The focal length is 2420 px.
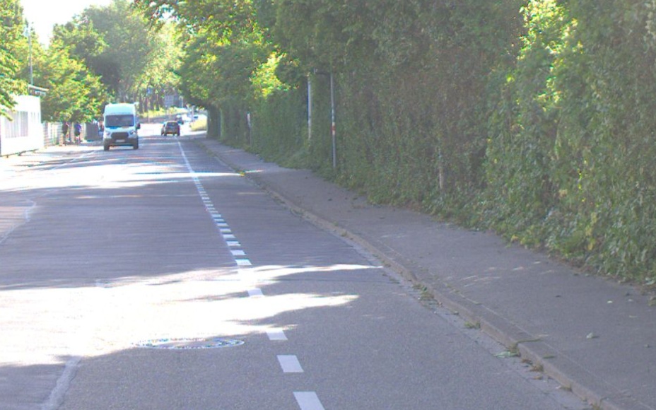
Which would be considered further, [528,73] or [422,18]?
[422,18]

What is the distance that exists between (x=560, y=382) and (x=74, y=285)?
26.9 feet

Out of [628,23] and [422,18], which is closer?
[628,23]

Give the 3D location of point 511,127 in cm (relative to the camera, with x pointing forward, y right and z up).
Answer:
(3022, 228, 96)

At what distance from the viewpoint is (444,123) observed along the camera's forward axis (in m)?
35.8

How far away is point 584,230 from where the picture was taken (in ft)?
79.3

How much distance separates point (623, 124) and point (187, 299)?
409 centimetres

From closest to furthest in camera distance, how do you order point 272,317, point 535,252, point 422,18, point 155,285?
point 272,317 → point 155,285 → point 535,252 → point 422,18

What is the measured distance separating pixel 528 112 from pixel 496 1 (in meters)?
2.12

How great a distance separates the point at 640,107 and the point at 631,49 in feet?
1.62

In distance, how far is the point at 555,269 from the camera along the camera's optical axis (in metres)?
22.0

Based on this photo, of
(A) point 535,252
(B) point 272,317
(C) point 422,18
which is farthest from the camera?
(C) point 422,18

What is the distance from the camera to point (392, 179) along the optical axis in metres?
46.0

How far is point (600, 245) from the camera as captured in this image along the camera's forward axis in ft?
74.3

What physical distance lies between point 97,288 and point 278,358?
6250 mm

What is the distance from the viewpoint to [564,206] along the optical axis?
26.2 metres

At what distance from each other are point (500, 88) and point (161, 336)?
48.9 ft

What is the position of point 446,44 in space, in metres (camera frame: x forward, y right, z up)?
(34.12, 1.67, 2.25)

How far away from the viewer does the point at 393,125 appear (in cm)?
4420

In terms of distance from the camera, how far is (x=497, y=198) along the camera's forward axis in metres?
31.2

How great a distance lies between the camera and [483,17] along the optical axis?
30.7 m

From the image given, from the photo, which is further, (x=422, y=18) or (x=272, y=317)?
(x=422, y=18)

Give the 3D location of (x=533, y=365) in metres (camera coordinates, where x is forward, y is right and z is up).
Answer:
(15.23, 1.29, -1.00)
